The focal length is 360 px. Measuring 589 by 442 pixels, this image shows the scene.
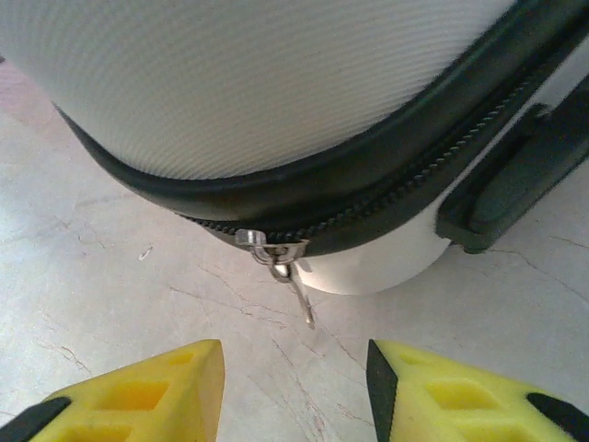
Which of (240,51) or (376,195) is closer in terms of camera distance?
(240,51)

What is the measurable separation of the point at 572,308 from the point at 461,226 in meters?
0.08

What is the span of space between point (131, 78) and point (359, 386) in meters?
0.14

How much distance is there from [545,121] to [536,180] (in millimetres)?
19

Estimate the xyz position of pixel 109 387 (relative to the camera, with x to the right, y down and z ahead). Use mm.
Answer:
(-34, 31, 68)

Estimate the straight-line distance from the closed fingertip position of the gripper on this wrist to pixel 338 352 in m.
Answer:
0.07

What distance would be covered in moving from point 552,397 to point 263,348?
0.13m

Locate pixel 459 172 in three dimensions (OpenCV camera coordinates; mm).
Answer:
(36, -11, 77)

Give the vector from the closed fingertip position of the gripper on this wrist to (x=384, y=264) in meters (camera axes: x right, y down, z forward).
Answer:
(0.031, -0.021, 0.031)

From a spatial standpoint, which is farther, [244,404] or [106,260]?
[106,260]

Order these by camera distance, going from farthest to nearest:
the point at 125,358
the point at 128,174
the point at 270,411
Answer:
1. the point at 125,358
2. the point at 270,411
3. the point at 128,174

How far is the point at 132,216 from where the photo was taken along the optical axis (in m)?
0.25

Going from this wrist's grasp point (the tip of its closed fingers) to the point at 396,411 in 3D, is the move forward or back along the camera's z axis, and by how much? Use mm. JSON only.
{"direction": "back", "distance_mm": 24}

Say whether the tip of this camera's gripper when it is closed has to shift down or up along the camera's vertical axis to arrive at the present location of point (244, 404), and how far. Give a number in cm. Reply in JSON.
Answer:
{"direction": "down", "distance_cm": 4.7}

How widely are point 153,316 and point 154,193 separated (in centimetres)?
15.6

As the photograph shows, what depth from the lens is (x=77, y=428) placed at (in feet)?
0.19

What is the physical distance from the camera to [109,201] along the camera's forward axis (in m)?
0.27

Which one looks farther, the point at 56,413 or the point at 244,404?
the point at 244,404

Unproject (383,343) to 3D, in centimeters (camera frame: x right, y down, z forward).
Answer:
(2.2, 2.9, 8.6)

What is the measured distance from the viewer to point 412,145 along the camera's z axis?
62 millimetres

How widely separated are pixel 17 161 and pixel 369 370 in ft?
1.29

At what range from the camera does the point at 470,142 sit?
0.229 feet

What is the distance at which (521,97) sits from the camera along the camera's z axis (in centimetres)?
7.1

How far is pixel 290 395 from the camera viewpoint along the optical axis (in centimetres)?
15.7

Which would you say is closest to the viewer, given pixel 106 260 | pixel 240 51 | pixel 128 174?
pixel 240 51

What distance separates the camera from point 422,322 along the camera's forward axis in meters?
0.15

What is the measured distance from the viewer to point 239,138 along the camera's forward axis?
0.06 meters
